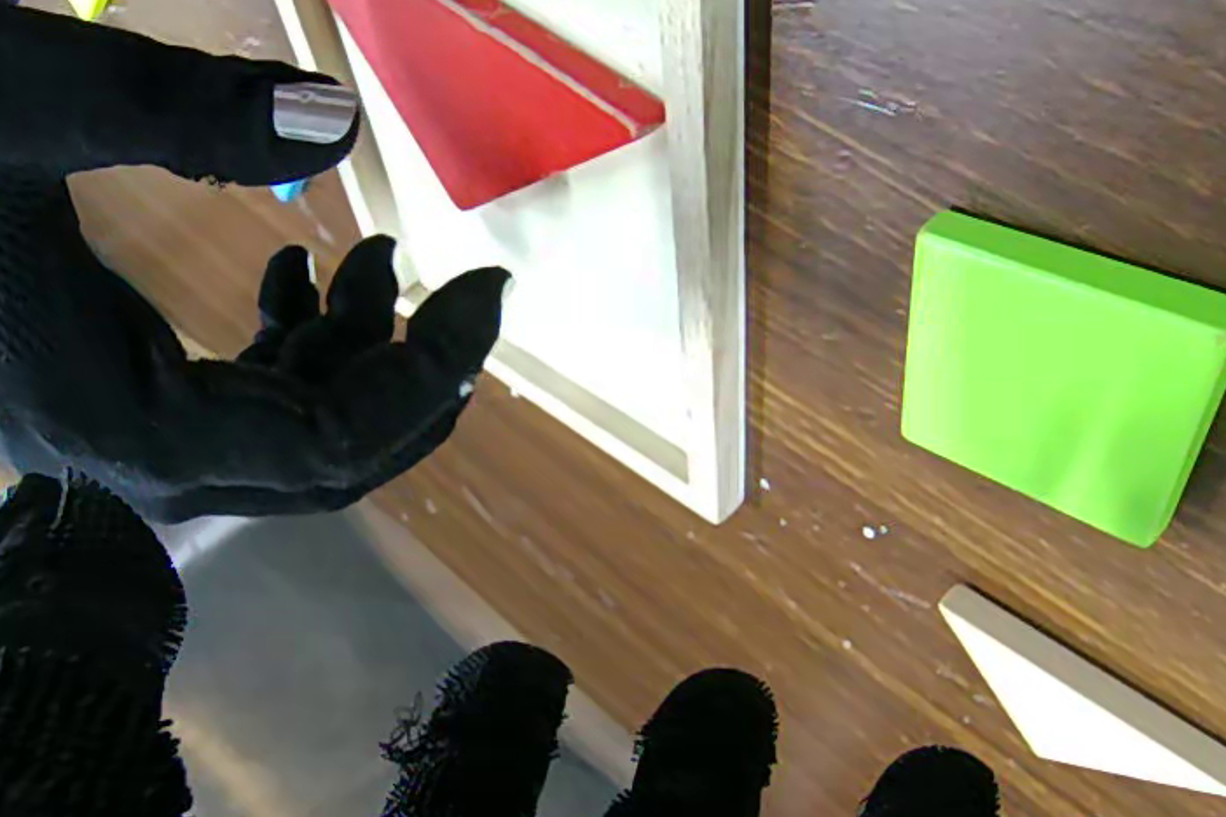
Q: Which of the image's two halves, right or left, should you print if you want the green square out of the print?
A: left
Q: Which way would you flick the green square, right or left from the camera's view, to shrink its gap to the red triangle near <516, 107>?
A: left
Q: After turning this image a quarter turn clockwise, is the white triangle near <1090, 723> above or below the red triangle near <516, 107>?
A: below
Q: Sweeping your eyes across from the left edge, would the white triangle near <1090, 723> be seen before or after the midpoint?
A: after
